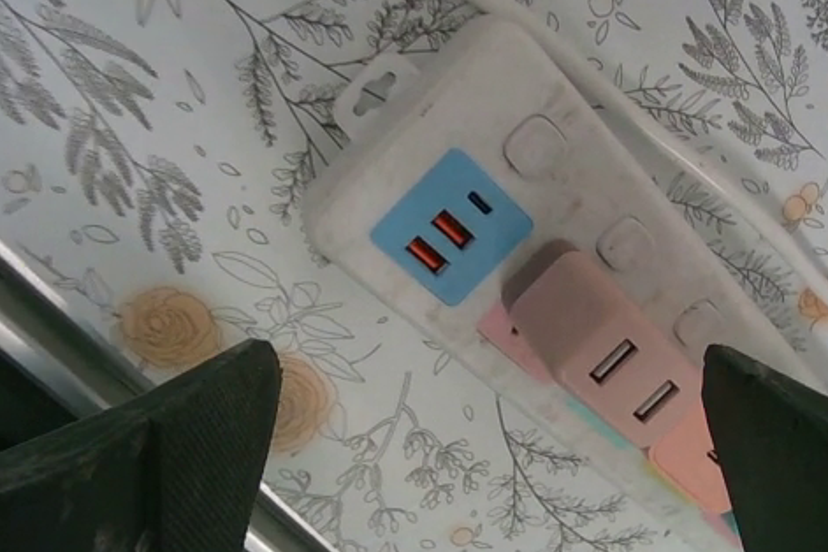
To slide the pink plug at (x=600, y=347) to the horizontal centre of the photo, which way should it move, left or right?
left
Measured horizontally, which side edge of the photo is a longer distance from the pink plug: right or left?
left
